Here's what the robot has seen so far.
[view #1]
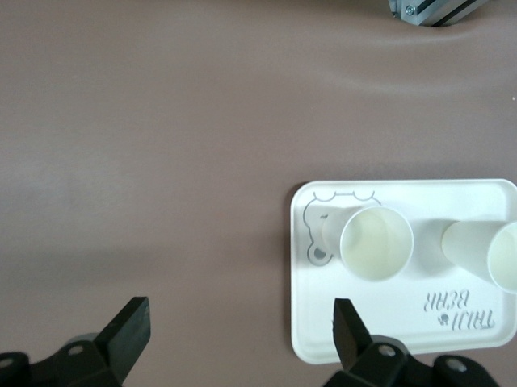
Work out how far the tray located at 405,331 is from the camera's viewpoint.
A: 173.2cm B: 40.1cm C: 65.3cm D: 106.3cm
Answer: B
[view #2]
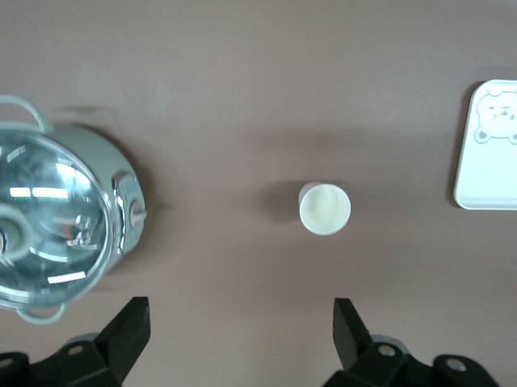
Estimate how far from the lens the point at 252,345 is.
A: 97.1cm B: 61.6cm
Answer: B
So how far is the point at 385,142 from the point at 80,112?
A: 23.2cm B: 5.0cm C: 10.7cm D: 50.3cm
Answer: D
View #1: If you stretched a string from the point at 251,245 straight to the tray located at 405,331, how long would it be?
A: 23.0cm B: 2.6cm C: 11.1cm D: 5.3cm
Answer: A
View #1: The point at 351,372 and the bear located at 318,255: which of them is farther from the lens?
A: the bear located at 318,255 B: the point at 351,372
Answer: A
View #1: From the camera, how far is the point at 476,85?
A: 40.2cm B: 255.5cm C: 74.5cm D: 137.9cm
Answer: A
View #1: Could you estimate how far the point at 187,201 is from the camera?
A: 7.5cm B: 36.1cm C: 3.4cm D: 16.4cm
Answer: B
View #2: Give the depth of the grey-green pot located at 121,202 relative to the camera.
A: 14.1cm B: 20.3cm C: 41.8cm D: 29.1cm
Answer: C
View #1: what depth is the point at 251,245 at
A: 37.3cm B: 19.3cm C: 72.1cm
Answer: A
